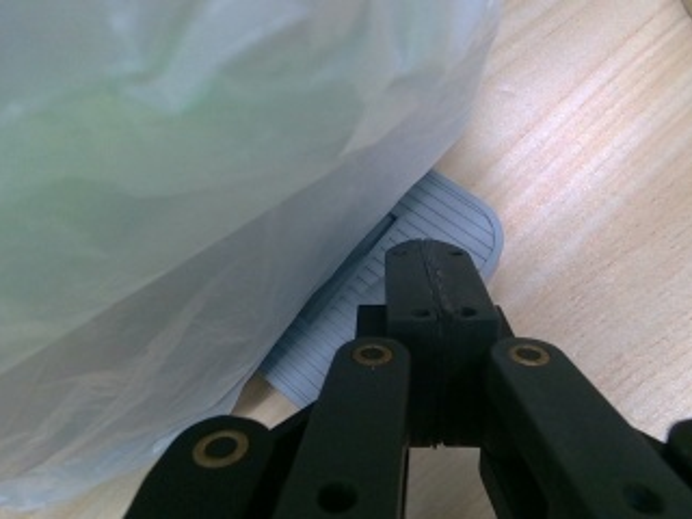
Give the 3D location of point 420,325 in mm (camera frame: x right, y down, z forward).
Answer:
(11, 10, 71)

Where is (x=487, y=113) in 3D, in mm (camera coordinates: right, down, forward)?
(43, -44, 138)

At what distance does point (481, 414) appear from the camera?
74 mm

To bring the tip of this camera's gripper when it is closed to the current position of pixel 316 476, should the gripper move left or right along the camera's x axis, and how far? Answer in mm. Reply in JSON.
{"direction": "left", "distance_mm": 22}

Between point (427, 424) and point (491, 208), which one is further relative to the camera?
point (491, 208)

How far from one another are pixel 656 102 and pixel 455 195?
0.062 metres

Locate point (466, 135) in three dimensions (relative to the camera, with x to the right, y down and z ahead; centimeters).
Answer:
(3.6, -3.7, 13.7)

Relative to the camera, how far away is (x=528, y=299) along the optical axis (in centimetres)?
11.4

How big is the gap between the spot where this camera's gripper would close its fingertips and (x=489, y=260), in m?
0.020

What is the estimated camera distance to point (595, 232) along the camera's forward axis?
115 mm

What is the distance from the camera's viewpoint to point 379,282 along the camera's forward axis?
114mm

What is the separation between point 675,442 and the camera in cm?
4.7

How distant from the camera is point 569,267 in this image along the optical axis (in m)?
0.114

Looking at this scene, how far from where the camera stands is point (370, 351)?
2.64 inches

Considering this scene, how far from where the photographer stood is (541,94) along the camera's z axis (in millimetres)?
134

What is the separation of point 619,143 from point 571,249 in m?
0.034

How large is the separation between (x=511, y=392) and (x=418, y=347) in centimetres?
1.8

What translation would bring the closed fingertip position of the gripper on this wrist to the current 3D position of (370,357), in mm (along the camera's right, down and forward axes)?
(-16, 6, -46)

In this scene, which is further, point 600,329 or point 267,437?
point 600,329

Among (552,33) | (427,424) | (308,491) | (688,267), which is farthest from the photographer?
(552,33)

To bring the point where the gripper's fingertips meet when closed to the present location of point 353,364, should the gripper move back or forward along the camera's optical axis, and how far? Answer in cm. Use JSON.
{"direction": "back", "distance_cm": 4.9}

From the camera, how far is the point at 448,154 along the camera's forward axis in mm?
137

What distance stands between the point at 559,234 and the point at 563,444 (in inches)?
3.27

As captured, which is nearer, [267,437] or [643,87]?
[267,437]

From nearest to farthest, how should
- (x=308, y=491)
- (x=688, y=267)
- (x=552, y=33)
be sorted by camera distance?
1. (x=308, y=491)
2. (x=688, y=267)
3. (x=552, y=33)

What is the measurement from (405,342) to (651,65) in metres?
0.117
